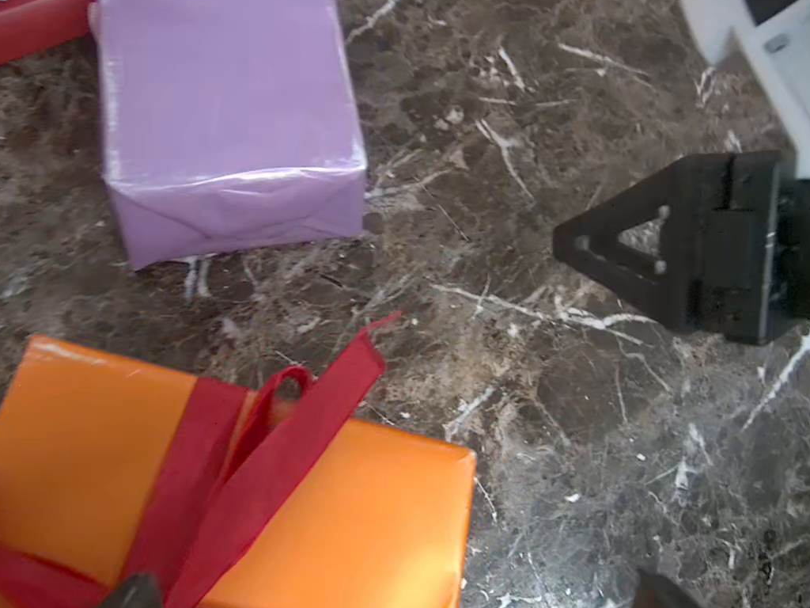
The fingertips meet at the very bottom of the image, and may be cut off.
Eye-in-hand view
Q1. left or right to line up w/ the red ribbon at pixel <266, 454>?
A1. left

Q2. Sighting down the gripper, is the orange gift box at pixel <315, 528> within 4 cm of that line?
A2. no

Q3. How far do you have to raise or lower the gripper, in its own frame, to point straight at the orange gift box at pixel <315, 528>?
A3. down by 67 mm

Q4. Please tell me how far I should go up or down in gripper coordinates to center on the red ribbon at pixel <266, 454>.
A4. down by 41 mm

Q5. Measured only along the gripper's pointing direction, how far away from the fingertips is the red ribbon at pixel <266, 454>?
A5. 83 mm

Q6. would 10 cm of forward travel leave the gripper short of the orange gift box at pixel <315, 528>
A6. no

